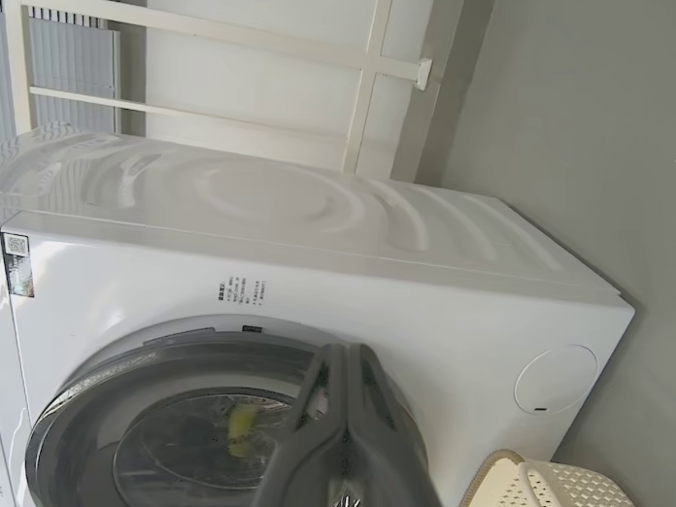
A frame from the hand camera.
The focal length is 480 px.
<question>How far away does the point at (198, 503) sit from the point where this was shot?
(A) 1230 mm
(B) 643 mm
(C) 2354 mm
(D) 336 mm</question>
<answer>(B)</answer>
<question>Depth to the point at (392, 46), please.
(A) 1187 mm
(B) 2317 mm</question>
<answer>(A)</answer>
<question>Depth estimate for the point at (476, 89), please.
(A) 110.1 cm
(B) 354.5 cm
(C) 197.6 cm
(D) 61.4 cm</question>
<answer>(A)</answer>
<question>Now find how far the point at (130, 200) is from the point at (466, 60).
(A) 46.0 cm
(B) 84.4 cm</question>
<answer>(B)</answer>
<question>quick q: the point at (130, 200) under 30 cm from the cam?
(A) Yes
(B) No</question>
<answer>(B)</answer>
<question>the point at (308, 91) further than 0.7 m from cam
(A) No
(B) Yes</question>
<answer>(B)</answer>
